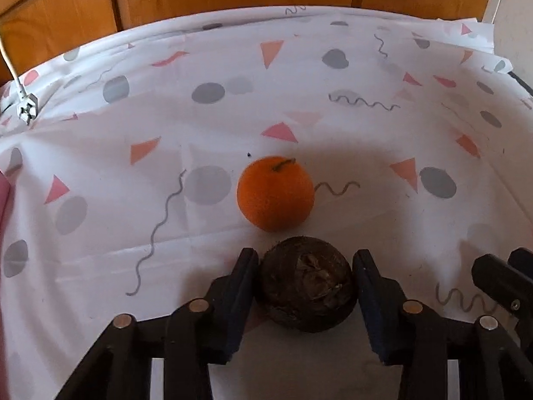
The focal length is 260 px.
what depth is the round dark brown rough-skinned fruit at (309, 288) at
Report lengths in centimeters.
9.6 centimeters or so.

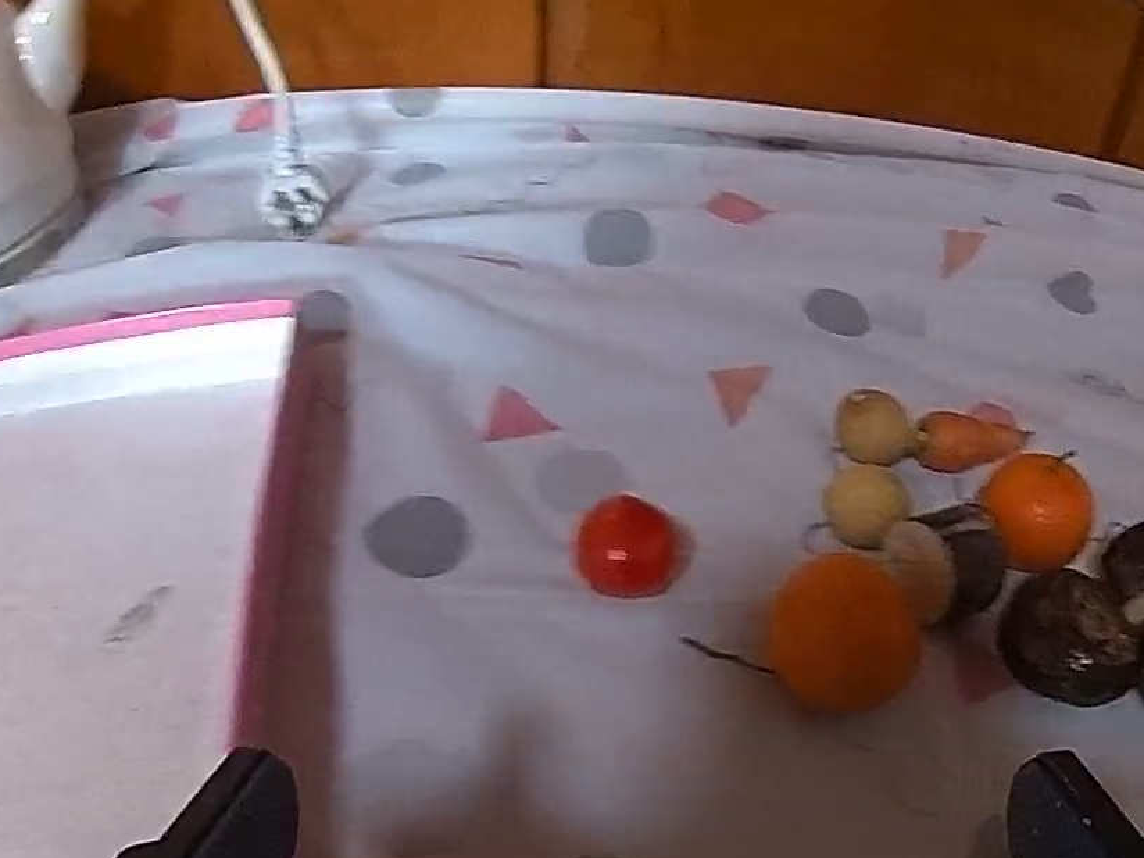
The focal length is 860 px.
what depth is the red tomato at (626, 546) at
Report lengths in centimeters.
21.9 centimeters or so.

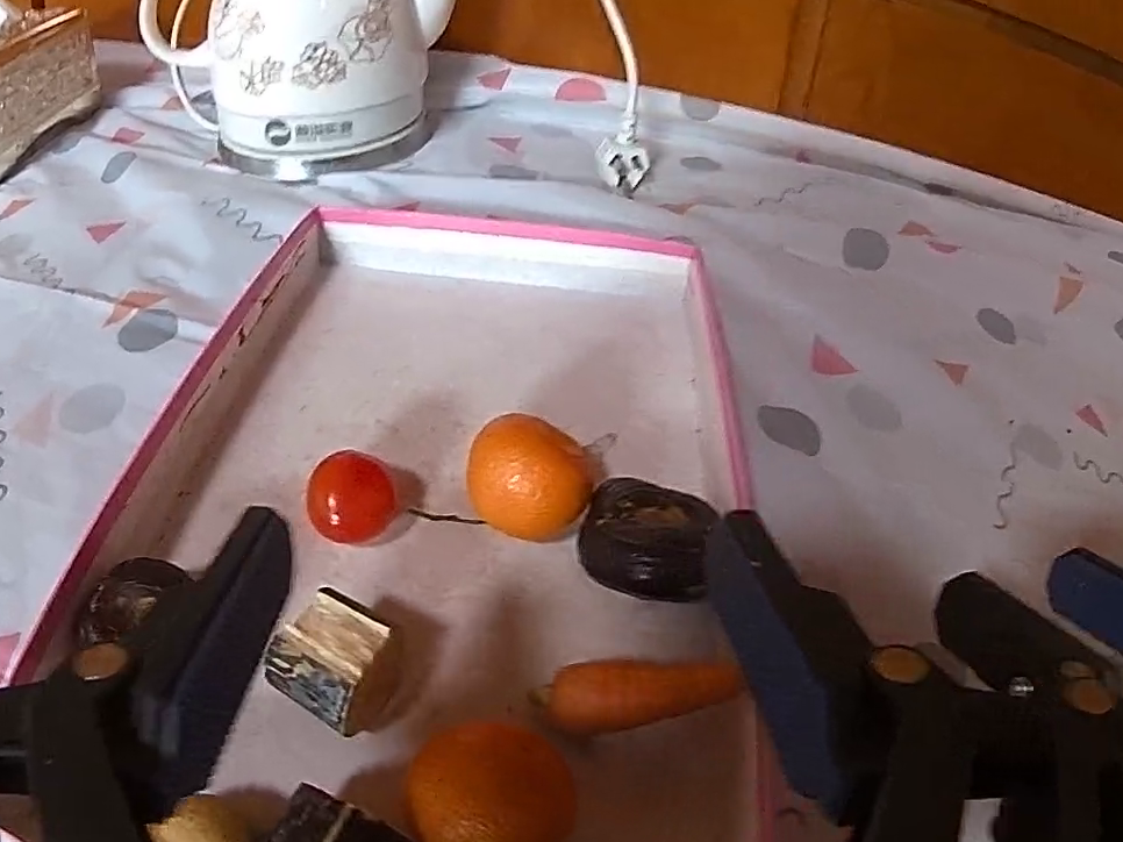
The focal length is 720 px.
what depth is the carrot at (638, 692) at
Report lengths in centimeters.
16.1 centimeters or so.

